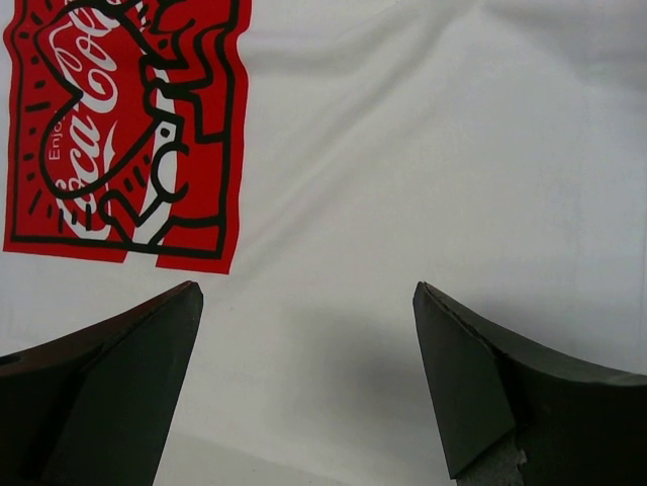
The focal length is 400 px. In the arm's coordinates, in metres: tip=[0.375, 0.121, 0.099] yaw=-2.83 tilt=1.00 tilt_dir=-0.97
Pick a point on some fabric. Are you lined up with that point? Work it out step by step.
Fabric: at (452, 144)
Where the gripper would land if lowered vertically: (371, 285)
Error right in the image ~ 0.045 m
Error up in the image ~ 0.076 m
Image right, in the arm's axes = (cos(yaw), sin(yaw)) = (cos(-2.83), sin(-2.83)) = (-0.952, -0.307)
Image up, in the arm's axes = (-sin(yaw), cos(yaw)) = (0.307, -0.952)
Move = error right * image right + error up * image up = 0.045 * (-0.952, -0.307) + 0.076 * (0.307, -0.952) = (-0.020, -0.086) m
Goal = tip + move = (0.375, 0.121) + (-0.020, -0.086) = (0.355, 0.035) m
Distance to move = sqrt((-0.020)**2 + (-0.086)**2) = 0.088 m
Lined up (within 0.02 m)? 0.088 >= 0.02, so no
